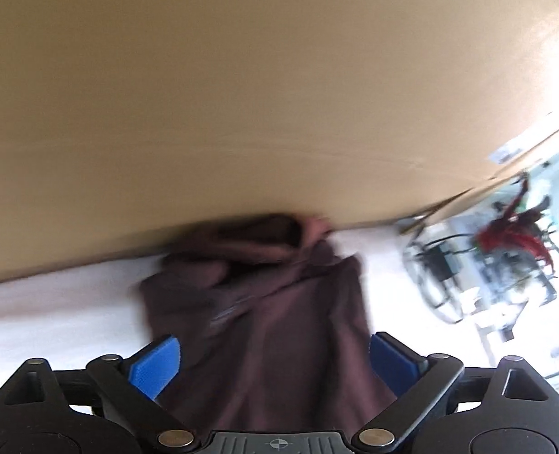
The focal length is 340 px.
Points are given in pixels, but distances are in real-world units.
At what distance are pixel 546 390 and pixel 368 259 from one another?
37.4cm

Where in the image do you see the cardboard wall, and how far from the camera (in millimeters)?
[217, 84], 110 millimeters

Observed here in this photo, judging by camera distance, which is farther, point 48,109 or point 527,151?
point 527,151

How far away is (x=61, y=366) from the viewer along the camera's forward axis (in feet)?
0.640

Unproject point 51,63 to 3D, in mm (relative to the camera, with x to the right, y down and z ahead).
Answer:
(-61, -47, 72)

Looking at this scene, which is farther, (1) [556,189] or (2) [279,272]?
(1) [556,189]

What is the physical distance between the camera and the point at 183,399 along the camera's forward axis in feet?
0.734

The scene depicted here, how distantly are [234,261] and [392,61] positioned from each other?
0.636 feet

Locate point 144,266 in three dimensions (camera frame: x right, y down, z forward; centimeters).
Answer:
(-11.0, 3.1, 26.6)

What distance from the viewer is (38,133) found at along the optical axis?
9.3 cm

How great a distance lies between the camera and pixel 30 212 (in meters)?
0.134

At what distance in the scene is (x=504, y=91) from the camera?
0.579 feet

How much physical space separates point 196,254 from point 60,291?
11.0 cm

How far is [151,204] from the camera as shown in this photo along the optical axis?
0.590 feet

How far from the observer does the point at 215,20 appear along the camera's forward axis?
0.084 metres

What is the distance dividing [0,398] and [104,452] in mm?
37

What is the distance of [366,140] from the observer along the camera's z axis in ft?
0.624

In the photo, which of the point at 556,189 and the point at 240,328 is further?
the point at 556,189
